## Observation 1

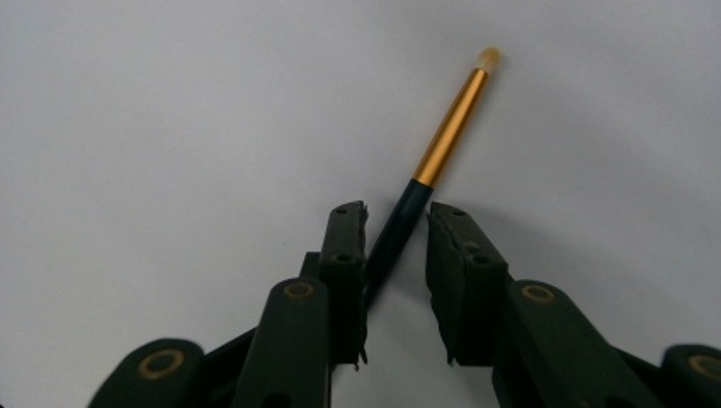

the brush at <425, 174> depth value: 107 millimetres.
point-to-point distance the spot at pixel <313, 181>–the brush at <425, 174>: 35 millimetres.
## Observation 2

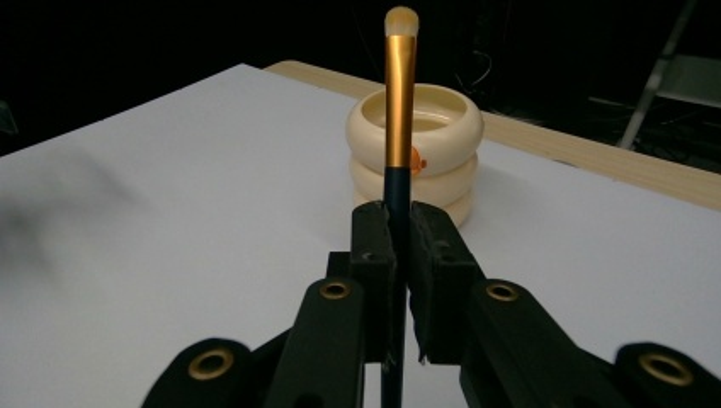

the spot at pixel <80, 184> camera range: 416 millimetres.
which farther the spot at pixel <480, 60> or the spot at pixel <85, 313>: The spot at pixel <480, 60>.
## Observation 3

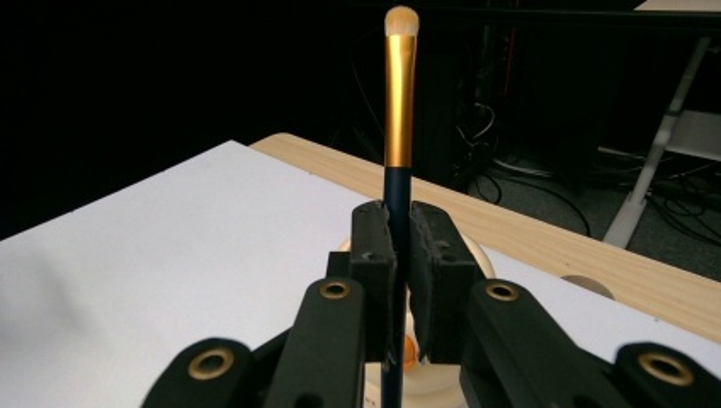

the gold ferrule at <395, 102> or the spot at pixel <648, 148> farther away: The spot at pixel <648, 148>.
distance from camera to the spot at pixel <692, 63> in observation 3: 1106 millimetres.
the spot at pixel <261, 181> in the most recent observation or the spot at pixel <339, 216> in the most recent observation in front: The spot at pixel <339, 216> in the most recent observation.
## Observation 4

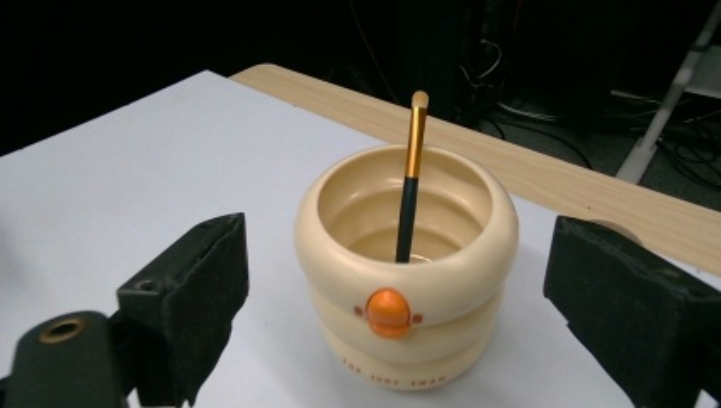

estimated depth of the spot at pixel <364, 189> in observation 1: 115 millimetres.
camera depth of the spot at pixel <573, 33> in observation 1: 104 millimetres.
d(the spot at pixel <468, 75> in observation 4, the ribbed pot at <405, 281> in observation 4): 1454 millimetres.
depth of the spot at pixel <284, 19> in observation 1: 117 millimetres.
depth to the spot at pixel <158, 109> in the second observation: 552 millimetres.
